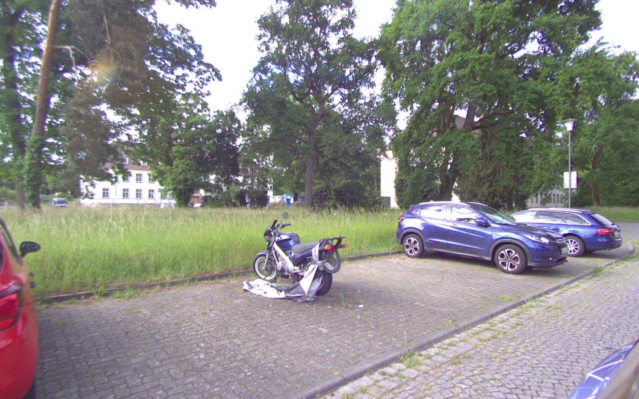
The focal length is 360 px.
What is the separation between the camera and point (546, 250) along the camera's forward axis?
7.84 m

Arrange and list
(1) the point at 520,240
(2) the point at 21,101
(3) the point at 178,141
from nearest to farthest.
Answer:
(1) the point at 520,240
(2) the point at 21,101
(3) the point at 178,141

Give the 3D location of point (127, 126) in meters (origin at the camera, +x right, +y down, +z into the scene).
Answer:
(-13.87, -5.11, 25.46)

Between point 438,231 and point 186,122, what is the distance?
4503cm

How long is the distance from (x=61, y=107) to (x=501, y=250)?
1960 centimetres

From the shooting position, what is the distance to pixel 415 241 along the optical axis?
10127mm

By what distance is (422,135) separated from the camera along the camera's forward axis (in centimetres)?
3349

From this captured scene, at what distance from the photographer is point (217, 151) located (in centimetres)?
4989

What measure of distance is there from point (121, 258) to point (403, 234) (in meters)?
7.27

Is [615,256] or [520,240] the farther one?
[615,256]

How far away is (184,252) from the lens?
7.30 metres

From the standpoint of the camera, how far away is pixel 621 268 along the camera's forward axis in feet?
29.8

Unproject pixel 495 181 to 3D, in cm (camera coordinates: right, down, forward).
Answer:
(2235, -228, 4556)

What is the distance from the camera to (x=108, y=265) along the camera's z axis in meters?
6.30

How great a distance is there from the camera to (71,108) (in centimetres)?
1685

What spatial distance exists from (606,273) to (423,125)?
23.7 meters

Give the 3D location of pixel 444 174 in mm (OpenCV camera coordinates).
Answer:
(9669, -1883, 27714)

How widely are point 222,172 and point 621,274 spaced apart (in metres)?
45.0

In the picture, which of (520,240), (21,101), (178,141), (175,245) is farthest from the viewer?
(178,141)

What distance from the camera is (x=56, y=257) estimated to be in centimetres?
597

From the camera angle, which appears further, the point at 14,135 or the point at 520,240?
the point at 14,135

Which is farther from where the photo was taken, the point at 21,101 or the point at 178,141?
the point at 178,141

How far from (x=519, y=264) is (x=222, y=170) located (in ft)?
145
